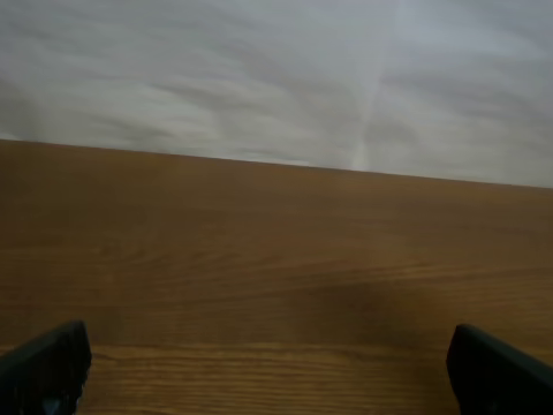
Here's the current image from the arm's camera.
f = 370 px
* **camera range to pixel (419, 155):** 70 centimeters
* **pixel (456, 185) depth:** 71 centimeters
* **pixel (108, 318)-to-pixel (421, 153) depth gap:** 38 centimeters
* **pixel (99, 171) depth from viewpoint:** 54 centimeters
* **lens-to-pixel (375, 28) distance:** 57 centimeters
* **pixel (112, 107) depth from viewpoint:** 58 centimeters
